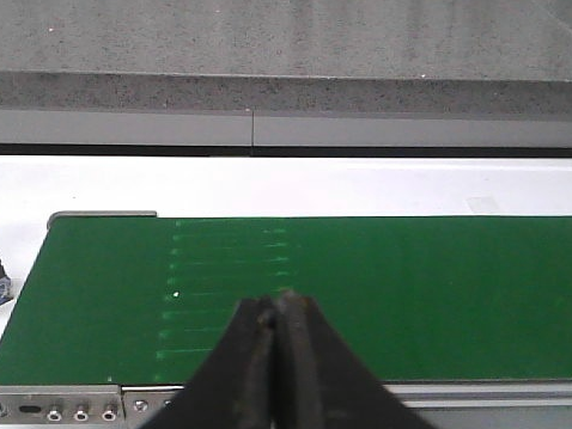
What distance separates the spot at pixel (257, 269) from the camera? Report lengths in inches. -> ~15.7 in
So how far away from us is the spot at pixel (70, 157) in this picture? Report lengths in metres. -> ~0.623 m
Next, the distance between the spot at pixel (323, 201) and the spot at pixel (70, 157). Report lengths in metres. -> ~0.276 m
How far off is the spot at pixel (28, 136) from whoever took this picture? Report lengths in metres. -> ~0.618 m
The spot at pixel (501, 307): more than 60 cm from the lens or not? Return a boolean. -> False
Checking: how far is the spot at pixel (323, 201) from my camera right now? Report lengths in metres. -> ~0.581 m
